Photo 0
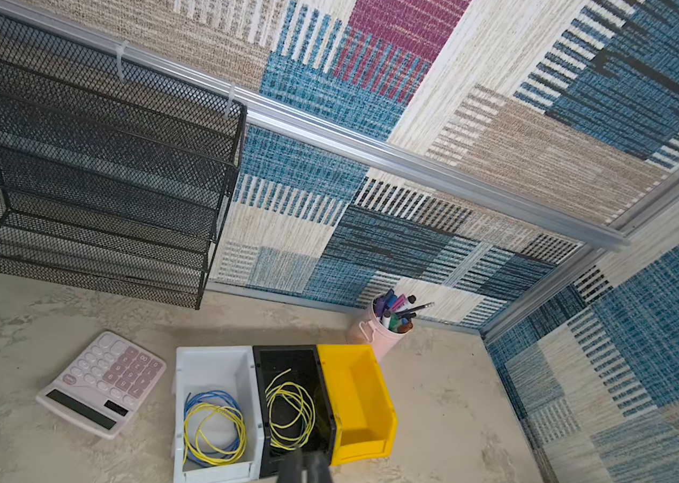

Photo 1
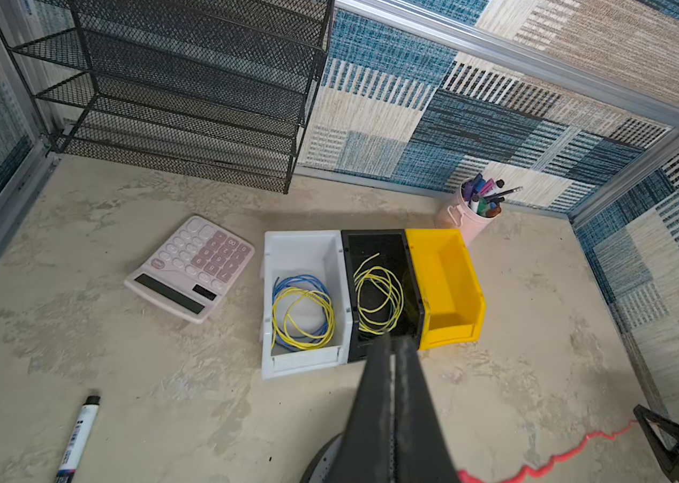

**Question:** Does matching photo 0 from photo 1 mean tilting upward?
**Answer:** yes

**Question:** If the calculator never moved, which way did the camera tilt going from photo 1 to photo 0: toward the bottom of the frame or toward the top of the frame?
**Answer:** toward the top of the frame

